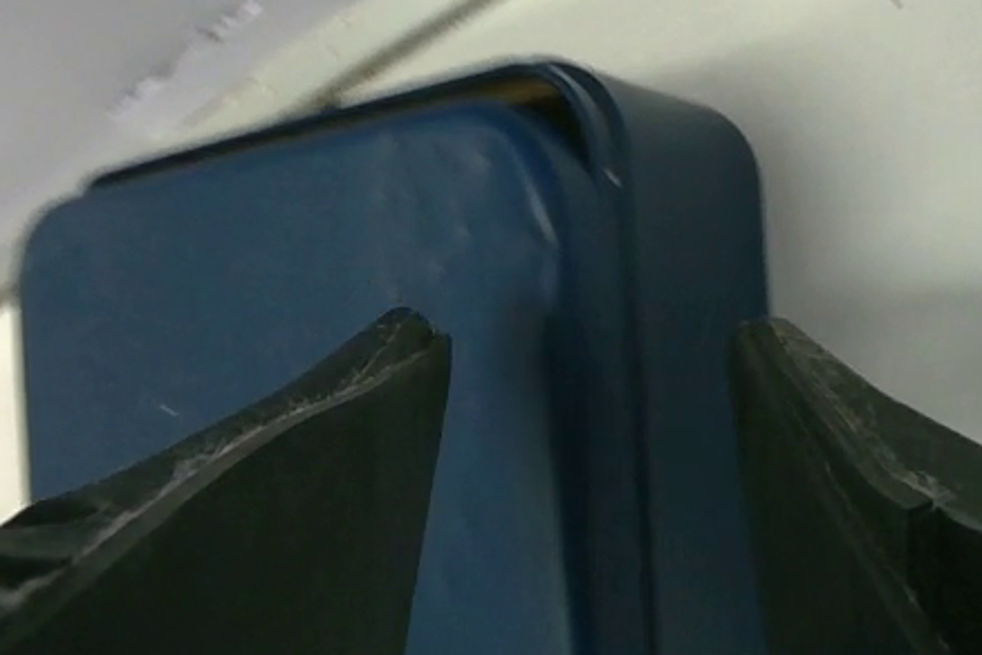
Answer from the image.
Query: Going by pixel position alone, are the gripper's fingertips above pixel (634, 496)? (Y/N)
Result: Y
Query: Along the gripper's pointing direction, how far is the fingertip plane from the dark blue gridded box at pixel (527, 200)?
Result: 0.9 in
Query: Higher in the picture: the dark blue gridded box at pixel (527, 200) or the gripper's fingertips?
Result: the dark blue gridded box at pixel (527, 200)
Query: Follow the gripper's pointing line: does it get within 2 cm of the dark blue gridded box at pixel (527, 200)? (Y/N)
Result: Y
